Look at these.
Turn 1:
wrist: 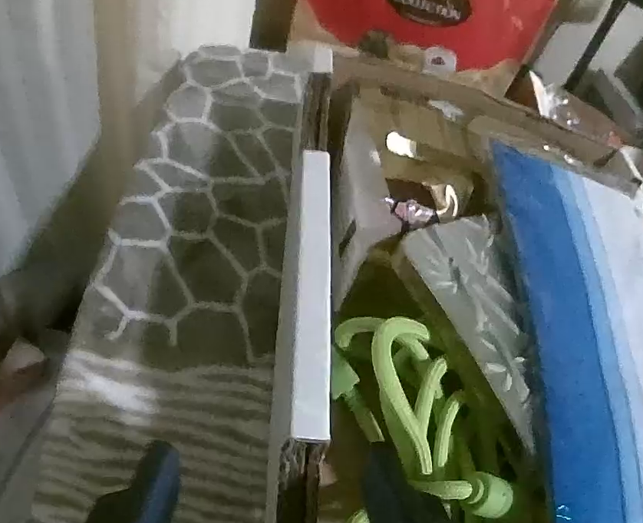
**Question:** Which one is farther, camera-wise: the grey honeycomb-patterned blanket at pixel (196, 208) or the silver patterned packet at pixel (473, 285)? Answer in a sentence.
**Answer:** Comparing the silver patterned packet at pixel (473, 285) and the grey honeycomb-patterned blanket at pixel (196, 208), the more distant object is the grey honeycomb-patterned blanket.

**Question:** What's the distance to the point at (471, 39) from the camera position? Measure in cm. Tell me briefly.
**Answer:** The depth of the point at (471, 39) is 57.5 cm.

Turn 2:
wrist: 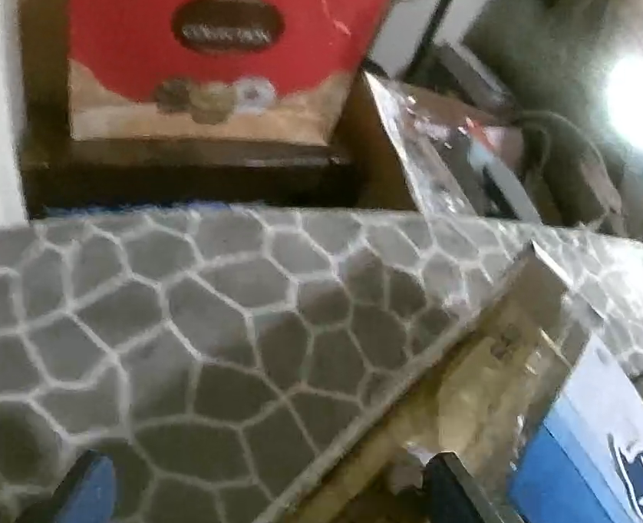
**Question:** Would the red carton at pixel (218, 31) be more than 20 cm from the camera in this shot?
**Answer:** yes

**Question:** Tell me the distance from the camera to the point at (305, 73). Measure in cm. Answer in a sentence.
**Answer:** By my estimate, the point at (305, 73) is 50.9 cm from the camera.

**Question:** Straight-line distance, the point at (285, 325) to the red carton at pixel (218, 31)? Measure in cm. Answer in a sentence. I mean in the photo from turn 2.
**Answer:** The distance separating the point at (285, 325) and the red carton at pixel (218, 31) is roughly 37.1 cm.

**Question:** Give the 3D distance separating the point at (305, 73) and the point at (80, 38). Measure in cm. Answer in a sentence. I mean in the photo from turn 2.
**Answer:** Between the point at (305, 73) and the point at (80, 38), the distance is 24.3 cm.

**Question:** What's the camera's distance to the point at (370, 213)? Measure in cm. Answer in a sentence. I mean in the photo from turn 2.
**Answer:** The point at (370, 213) has a depth from the camera of 25.0 cm.

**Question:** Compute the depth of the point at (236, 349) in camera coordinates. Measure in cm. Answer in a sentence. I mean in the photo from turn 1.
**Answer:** From the lens, the point at (236, 349) is about 17.1 cm away.

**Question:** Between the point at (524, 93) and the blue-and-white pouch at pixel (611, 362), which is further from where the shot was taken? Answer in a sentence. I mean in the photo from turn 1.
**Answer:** For the blue-and-white pouch at pixel (611, 362) versus the point at (524, 93), the deeper object is the point at (524, 93).

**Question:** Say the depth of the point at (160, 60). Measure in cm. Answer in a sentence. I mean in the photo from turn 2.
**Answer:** The range from the camera to the point at (160, 60) is 44.1 cm.

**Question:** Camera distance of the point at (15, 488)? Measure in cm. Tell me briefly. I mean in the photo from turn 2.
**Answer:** The point at (15, 488) is at a depth of 11.2 cm.

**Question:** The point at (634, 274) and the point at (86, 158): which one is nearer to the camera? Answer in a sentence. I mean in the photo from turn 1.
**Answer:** Of the point at (634, 274) and the point at (86, 158), the lower depth value goes to the point at (634, 274).

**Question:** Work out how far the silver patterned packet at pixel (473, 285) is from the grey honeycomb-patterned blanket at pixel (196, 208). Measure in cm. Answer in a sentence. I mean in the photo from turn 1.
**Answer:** Going straight from the silver patterned packet at pixel (473, 285) to the grey honeycomb-patterned blanket at pixel (196, 208) covers 12.3 cm.

